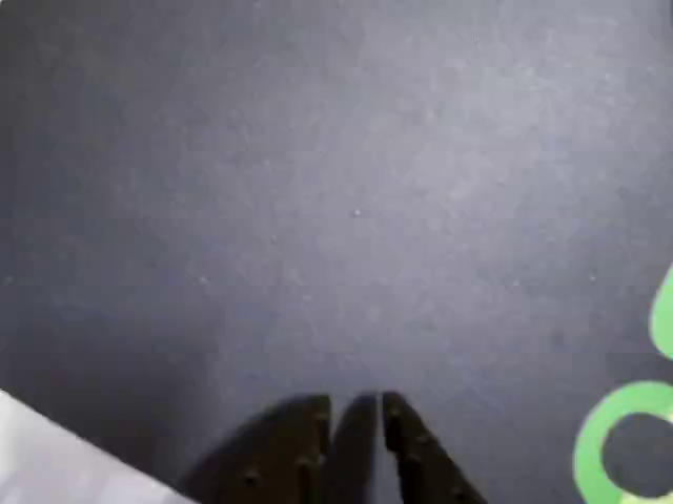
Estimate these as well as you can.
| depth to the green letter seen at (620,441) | 107 mm |
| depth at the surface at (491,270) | 101 mm |
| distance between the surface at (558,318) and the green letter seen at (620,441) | 44 mm |
